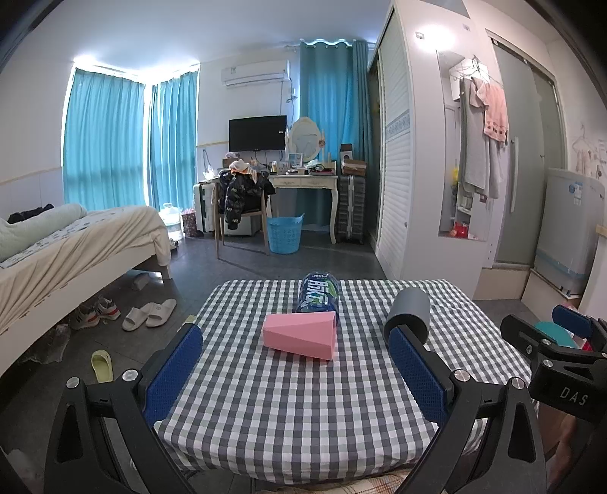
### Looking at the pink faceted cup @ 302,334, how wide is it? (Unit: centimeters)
5.8

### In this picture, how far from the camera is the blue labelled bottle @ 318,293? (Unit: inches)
14.1

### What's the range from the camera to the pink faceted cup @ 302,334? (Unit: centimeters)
29.1

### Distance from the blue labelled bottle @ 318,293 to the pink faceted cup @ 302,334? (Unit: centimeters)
8.6

